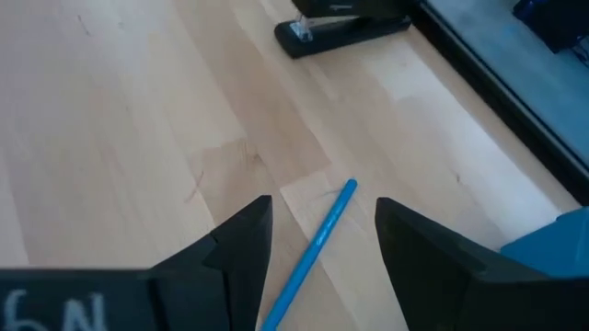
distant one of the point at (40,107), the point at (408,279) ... the point at (40,107)
